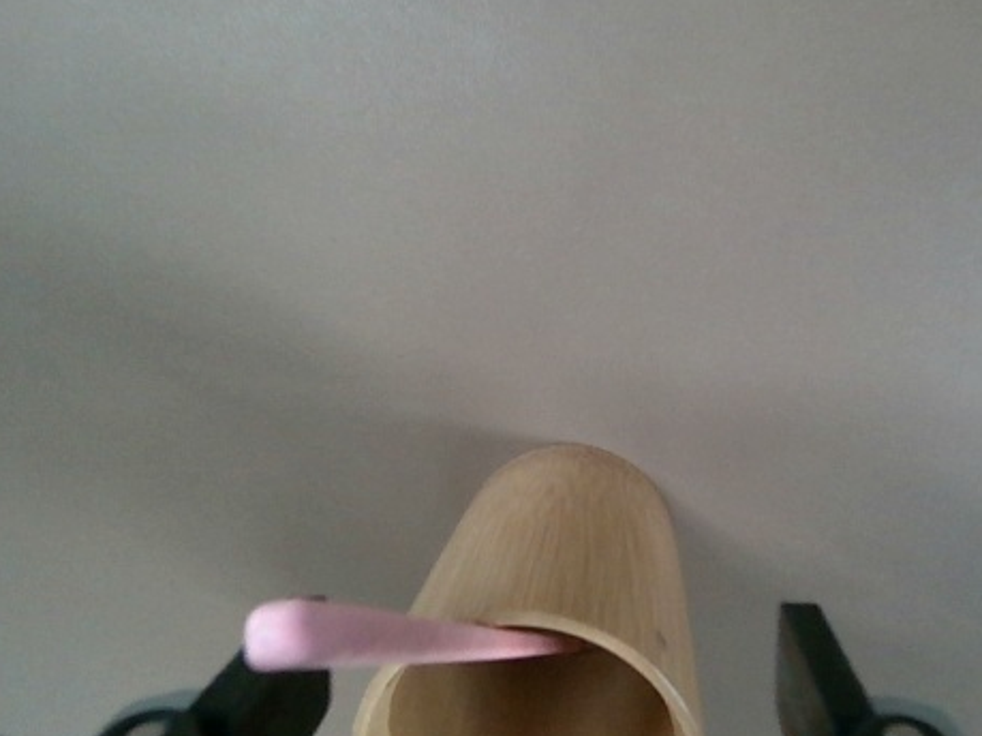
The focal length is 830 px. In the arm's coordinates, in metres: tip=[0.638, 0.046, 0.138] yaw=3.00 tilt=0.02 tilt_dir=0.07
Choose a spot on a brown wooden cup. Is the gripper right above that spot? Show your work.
Brown wooden cup: pixel (546, 675)
Going straight down, the gripper lands at: (583, 476)
Offset right in the image: about -0.015 m
Offset up in the image: about -0.074 m
Image right, in the arm's axes = (cos(yaw), sin(yaw)) = (cos(3.00), sin(3.00)) = (-0.990, 0.141)
Image up, in the arm's axes = (-sin(yaw), cos(yaw)) = (-0.141, -0.990)
Move = offset right * image right + offset up * image up = -0.015 * (-0.990, 0.141) + (-0.074) * (-0.141, -0.990) = (0.025, 0.071) m
Goal = tip + move = (0.638, 0.046) + (0.025, 0.071) = (0.663, 0.117) m
Length of the move = sqrt(0.025^2 + 0.071^2) = 0.075 m
Lined up (within 0.02 m)? 0.075 >= 0.02, so no
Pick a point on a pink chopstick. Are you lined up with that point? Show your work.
Pink chopstick: pixel (401, 634)
Going straight down, the gripper lands at: (583, 476)
Offset right in the image: about -0.021 m
Offset up in the image: about 0.018 m, ignoring height (the point only appears below the landing spot because of the viewpoint)
Image right, in the arm's axes = (cos(yaw), sin(yaw)) = (cos(3.00), sin(3.00)) = (-0.990, 0.141)
Image up, in the arm's axes = (-sin(yaw), cos(yaw)) = (-0.141, -0.990)
Move = offset right * image right + offset up * image up = -0.021 * (-0.990, 0.141) + 0.018 * (-0.141, -0.990) = (0.018, -0.021) m
Goal = tip + move = (0.638, 0.046) + (0.018, -0.021) = (0.656, 0.025) m
Length of the move = sqrt(0.018^2 + (-0.021)^2) = 0.028 m
Lined up (within 0.02 m)? 0.028 >= 0.02, so no
